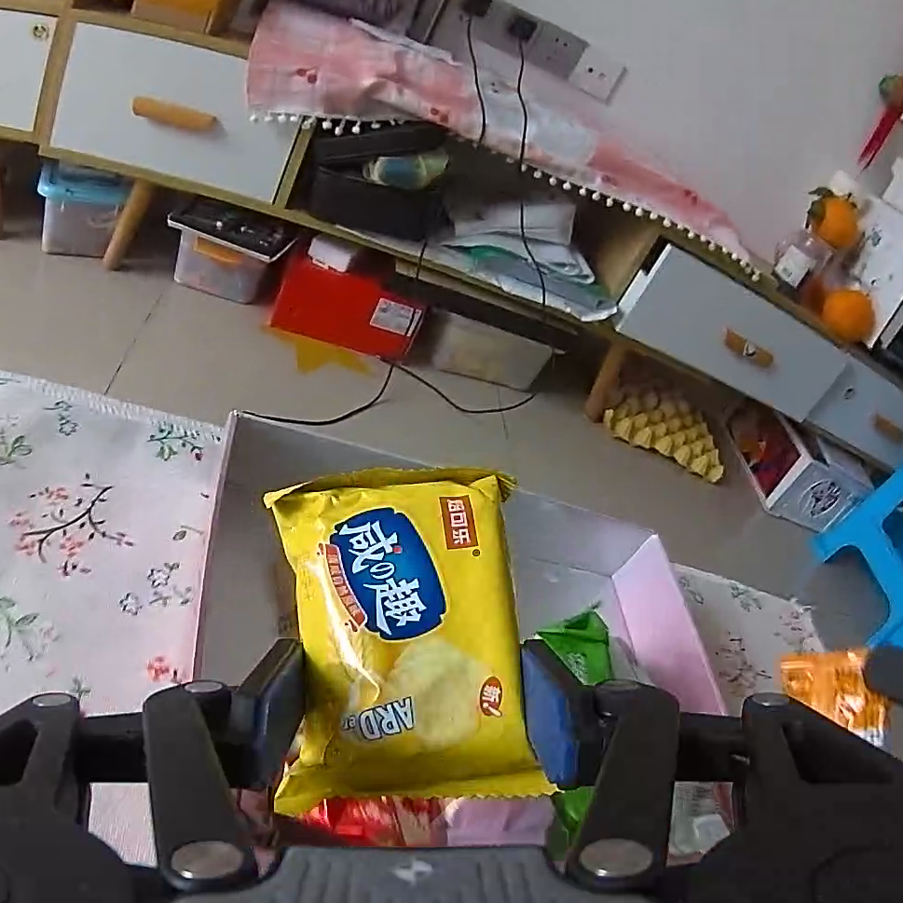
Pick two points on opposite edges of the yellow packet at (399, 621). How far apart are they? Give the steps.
True size: about 6.9 cm
Opposite edges: (387, 469), (414, 796)
Apparent size = sqrt((414 - 387)^2 + (796 - 469)^2) = 328 px
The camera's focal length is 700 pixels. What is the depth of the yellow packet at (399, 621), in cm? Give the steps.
Distance from the camera = focal length * true size / apparent size = 700 * 6.9 / 328 = 14.7 cm
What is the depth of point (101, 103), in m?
0.770
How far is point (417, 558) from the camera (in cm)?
14.2
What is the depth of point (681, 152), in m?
1.091
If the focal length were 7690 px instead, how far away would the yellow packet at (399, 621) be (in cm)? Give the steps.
Distance from the camera = focal length * true size / apparent size = 7690 * 6.9 / 328 = 161.8 cm
